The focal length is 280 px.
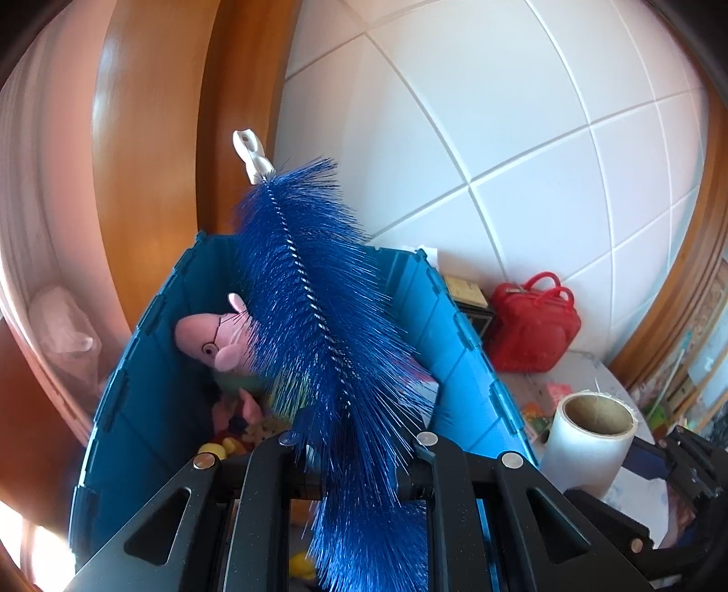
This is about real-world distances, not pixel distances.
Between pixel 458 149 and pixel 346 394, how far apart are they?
61.4cm

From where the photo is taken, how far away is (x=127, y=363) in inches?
7.59

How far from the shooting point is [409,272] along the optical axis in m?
0.50

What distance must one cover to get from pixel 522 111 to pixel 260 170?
2.089ft

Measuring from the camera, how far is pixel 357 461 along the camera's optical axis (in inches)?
2.92

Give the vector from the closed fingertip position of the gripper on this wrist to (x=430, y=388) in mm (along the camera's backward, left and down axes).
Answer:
(-219, -94, 68)

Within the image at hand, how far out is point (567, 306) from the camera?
0.62 meters

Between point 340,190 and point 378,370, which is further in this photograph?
point 340,190

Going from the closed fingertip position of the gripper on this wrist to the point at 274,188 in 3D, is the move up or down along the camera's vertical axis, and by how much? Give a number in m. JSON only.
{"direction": "up", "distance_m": 0.101}

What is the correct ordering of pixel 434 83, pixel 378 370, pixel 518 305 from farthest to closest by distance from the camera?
pixel 518 305 > pixel 434 83 > pixel 378 370

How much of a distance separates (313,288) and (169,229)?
1.716 ft

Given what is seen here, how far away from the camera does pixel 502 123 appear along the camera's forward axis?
0.46 meters

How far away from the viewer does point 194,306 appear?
355 millimetres

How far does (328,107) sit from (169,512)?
62.6 cm

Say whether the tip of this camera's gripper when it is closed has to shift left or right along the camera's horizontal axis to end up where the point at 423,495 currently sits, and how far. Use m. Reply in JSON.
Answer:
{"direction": "right", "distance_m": 0.018}

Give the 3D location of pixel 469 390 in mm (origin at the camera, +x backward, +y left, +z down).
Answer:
(-309, -133, 97)

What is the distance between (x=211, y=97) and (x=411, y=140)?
0.41 meters

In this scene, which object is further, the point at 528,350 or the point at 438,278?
the point at 528,350

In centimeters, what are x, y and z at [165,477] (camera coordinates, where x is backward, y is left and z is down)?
(-21.2, 21.4, 18.4)

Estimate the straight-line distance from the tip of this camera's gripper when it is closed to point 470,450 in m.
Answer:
0.24

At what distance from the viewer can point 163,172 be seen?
0.38 m

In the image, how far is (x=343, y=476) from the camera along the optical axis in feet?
0.24

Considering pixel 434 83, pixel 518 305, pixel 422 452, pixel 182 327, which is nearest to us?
pixel 422 452

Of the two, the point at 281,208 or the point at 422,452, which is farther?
the point at 281,208

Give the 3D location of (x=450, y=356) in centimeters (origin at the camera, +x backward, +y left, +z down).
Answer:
(-35.7, -12.2, 6.1)

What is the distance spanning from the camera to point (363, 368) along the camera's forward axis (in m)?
0.09

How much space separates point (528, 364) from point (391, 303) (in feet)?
1.52
